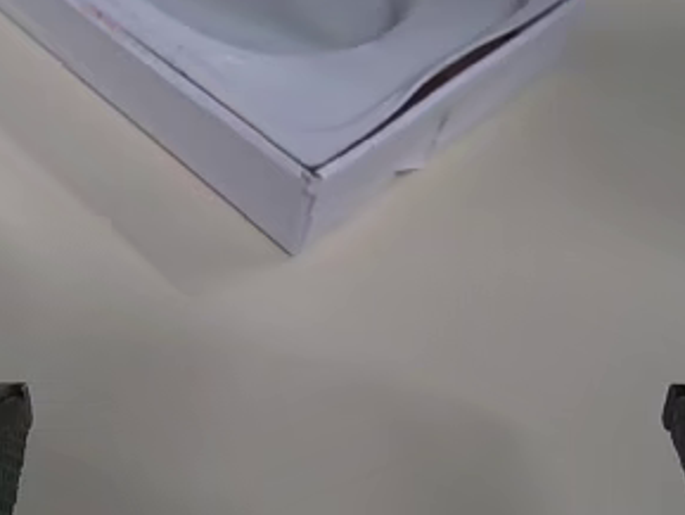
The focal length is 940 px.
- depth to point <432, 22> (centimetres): 20.9
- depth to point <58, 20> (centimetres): 20.4
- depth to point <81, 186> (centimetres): 18.8
